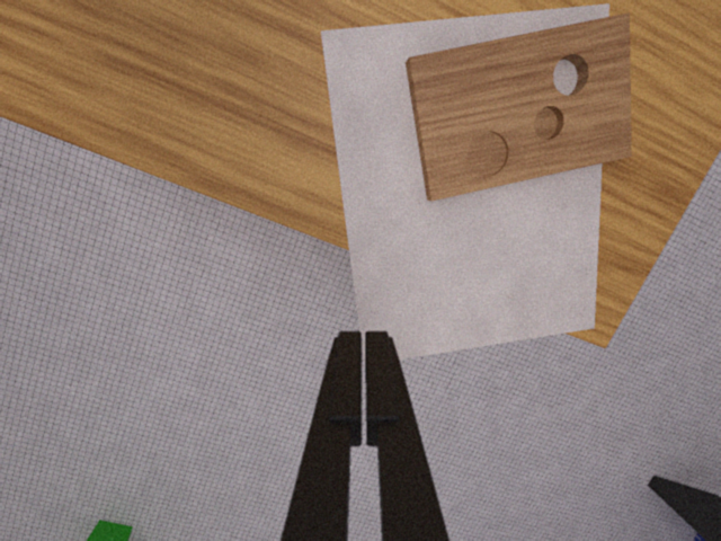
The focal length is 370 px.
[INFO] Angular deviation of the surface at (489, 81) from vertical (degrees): 90
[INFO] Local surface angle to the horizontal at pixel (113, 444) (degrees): 0
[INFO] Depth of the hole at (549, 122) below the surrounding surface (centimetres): 1
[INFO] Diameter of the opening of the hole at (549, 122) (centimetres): 3
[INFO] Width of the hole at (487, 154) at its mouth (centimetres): 4
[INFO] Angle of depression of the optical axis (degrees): 75
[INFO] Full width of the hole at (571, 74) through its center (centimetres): 4
